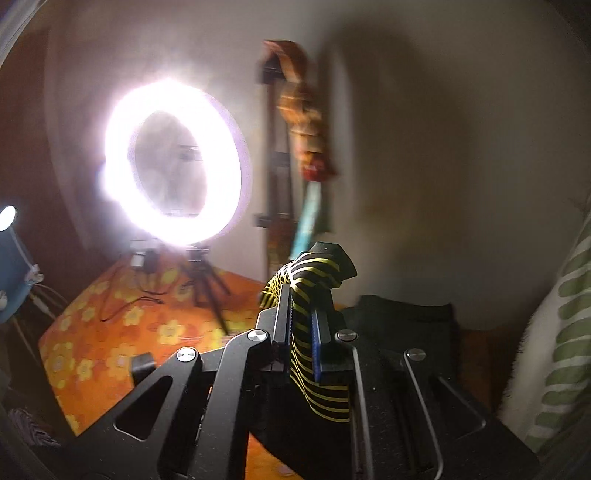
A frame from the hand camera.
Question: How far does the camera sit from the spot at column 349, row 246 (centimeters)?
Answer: 41.4 centimeters

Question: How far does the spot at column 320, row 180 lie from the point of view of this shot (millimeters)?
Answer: 274 millimeters

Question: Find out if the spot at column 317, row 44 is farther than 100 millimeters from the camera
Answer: Yes

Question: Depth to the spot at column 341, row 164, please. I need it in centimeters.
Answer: 34.2 centimeters

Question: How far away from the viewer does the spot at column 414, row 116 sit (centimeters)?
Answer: 25.5 centimeters

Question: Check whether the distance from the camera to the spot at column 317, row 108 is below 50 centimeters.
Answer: Yes

